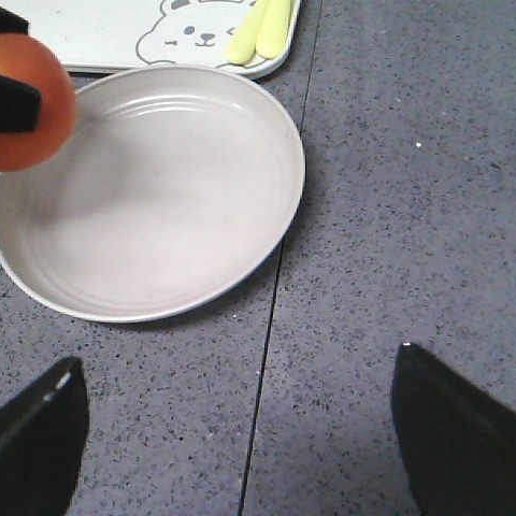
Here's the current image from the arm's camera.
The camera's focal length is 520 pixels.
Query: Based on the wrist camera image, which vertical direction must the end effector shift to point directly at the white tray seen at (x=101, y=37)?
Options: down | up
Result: up
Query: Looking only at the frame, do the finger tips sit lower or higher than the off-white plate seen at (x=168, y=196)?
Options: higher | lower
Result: lower
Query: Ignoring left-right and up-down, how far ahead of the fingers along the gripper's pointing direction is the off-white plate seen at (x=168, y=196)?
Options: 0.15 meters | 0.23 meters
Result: 0.23 meters
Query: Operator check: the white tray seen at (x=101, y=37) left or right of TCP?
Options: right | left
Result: left
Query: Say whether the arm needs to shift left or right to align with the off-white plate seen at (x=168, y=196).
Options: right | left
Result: left
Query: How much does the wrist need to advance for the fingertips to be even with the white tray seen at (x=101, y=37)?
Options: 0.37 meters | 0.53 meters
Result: 0.37 meters
